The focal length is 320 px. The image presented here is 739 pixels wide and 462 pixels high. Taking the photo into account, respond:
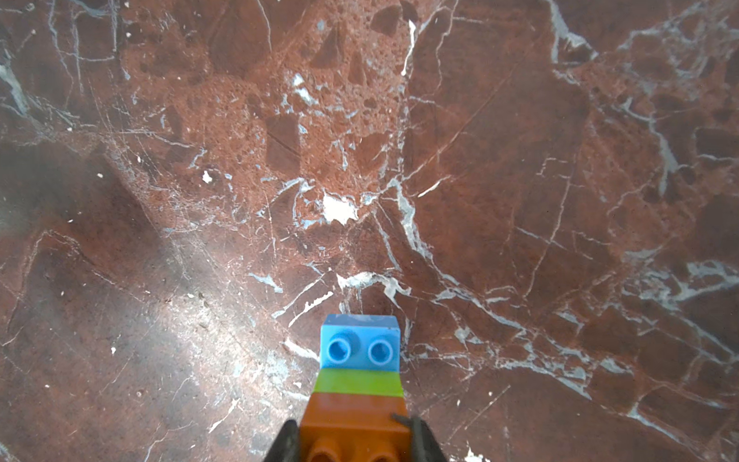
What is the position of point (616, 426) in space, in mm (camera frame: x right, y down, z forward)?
(140, 104, 182)

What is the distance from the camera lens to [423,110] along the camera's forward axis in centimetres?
18.2

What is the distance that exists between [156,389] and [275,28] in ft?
0.688

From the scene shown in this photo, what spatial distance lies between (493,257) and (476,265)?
0.011 metres

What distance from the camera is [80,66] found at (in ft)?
0.592

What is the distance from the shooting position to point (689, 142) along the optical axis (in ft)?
0.601

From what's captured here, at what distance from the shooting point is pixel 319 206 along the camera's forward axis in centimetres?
18.1

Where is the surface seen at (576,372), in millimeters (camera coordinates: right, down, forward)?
(117, 75, 182)

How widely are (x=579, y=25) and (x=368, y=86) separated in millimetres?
116

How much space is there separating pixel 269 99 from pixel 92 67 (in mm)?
106

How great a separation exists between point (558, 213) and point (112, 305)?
0.865 ft

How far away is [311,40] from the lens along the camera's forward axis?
0.182m

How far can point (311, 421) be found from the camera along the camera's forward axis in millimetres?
84

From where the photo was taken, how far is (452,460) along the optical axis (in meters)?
0.181

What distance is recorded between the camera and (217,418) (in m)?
0.180

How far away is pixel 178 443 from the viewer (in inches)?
7.08

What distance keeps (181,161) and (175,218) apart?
0.101 ft

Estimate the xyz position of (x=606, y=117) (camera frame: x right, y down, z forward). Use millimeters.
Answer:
(127, -56, 183)
